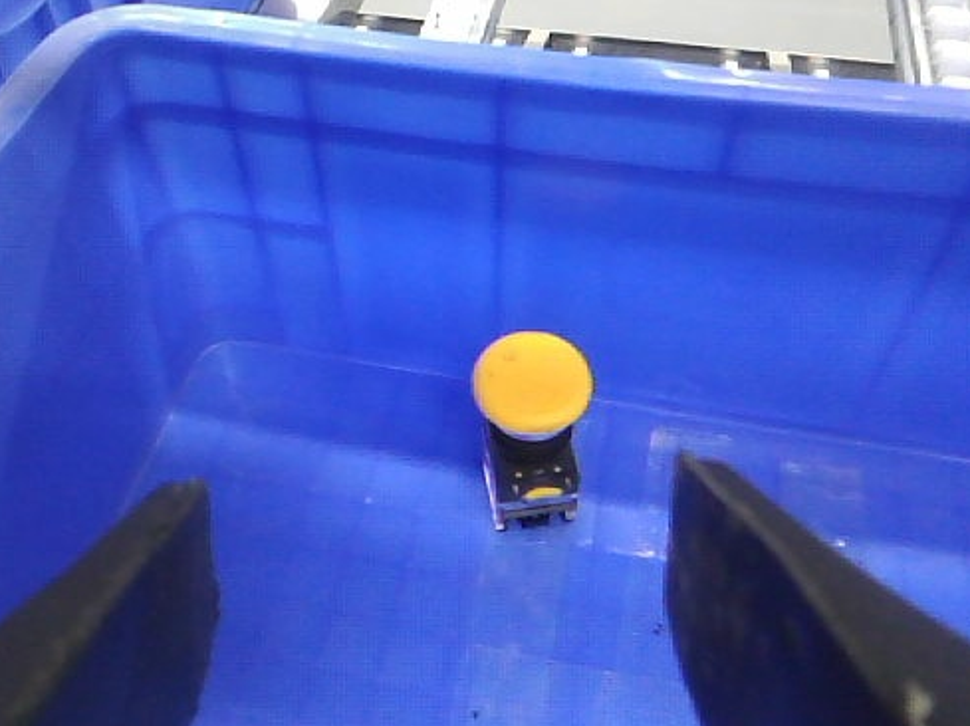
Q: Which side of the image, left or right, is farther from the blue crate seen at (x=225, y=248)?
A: right
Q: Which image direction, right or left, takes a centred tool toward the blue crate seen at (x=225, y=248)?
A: left
